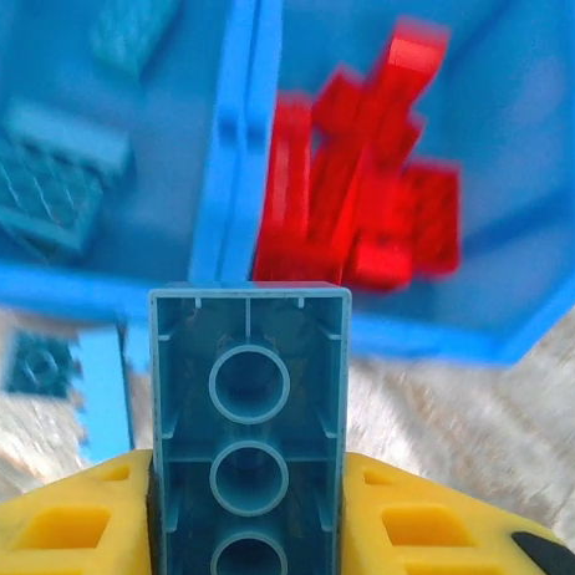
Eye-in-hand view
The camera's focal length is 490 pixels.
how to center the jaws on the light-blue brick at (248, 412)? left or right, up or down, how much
right 0.0 centimetres, then up 2.1 centimetres

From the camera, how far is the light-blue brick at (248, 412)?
7.9 centimetres

